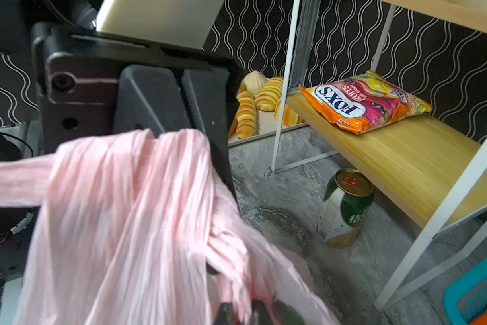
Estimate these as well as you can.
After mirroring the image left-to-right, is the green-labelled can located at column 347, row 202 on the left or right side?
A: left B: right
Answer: A
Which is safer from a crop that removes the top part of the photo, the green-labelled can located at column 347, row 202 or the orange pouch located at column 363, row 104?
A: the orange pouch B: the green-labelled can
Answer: B
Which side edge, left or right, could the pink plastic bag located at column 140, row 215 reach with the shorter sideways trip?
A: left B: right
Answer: A
